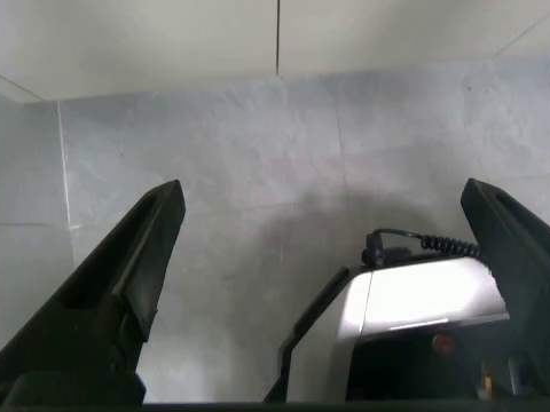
* **the spot at 38,181 camera range:** 68 cm
* **depth of the spot at 505,175:** 77 cm
* **distance from the spot at 435,213 to the spot at 38,181:** 77 cm
* **the spot at 446,177 depth from viewpoint:** 77 cm
* **lens-to-spot at 12,69 distance:** 53 cm
